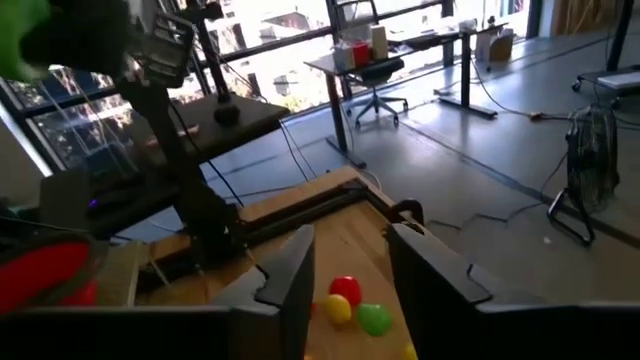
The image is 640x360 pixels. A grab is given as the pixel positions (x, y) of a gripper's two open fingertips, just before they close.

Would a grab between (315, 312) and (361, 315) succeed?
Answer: Yes

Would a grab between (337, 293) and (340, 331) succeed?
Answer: No

